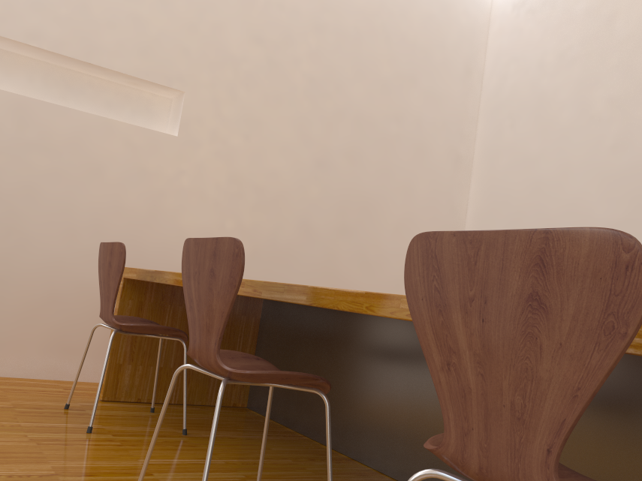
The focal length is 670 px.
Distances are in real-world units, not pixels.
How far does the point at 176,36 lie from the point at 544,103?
2419 millimetres

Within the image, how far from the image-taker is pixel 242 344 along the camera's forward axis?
337cm

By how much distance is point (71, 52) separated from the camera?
3.44 metres

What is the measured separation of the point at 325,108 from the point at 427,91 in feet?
2.88

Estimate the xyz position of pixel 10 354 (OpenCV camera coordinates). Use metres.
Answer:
(-1.52, 0.56, 3.29)

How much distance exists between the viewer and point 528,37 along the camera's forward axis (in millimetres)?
4656

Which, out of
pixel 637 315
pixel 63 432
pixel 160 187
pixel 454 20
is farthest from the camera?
pixel 454 20

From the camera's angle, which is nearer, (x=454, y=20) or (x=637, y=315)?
(x=637, y=315)

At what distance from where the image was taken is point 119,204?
3.56 meters

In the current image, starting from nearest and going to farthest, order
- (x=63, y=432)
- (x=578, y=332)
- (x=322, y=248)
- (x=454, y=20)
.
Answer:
1. (x=578, y=332)
2. (x=63, y=432)
3. (x=322, y=248)
4. (x=454, y=20)

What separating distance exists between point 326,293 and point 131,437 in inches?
49.0

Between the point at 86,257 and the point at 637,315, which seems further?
the point at 86,257

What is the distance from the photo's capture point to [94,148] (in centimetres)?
350

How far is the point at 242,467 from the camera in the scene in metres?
2.22

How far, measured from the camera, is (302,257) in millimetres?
4149

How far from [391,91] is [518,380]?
393 cm

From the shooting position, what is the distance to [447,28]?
4797 millimetres

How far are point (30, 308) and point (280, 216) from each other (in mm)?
1489

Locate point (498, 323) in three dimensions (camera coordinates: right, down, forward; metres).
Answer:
(0.22, 0.10, 0.81)

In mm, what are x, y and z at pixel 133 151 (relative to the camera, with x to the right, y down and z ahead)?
(-1015, -484, 3604)

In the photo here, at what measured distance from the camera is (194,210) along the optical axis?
3.78 m

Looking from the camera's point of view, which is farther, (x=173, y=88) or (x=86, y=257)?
(x=173, y=88)

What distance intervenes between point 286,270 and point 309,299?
8.10ft
